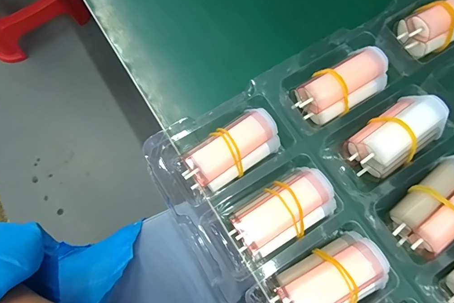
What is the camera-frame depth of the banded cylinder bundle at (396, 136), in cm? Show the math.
Opposite edges: (357, 174), (447, 107)
Real size parallel to the image plane ≈ 7.7 cm
Apparent size = √((447 - 357)² + (174 - 107)²) = 112 px
Focal length ≈ 310 px
Distance = focal length × real size / apparent size = 310 × 7.7 / 112 = 21.3 cm
